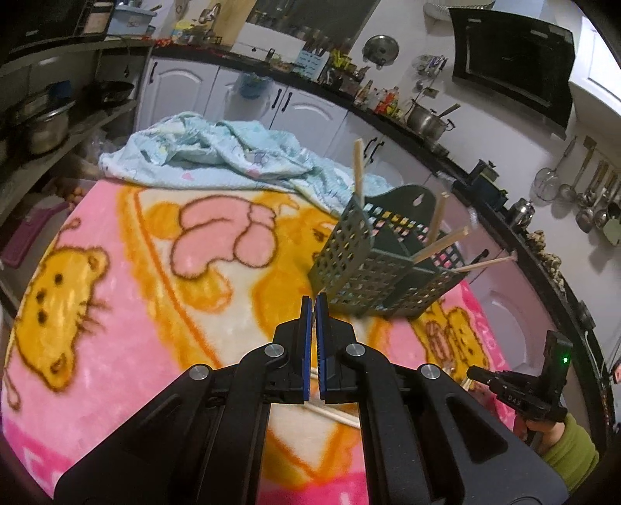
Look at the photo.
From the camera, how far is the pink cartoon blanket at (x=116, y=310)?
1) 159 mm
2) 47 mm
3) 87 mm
1)
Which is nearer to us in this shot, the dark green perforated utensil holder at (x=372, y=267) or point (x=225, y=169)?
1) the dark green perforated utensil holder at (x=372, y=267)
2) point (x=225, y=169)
1)
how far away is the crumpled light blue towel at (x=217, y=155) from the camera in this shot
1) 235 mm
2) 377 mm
2)
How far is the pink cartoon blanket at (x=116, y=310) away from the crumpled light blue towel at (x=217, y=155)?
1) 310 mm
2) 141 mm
1)
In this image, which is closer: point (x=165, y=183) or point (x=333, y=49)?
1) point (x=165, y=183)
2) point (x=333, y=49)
1)
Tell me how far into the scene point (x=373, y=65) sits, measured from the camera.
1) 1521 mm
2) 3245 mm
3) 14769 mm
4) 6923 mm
1)
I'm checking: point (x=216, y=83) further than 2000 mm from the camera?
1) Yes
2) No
2)
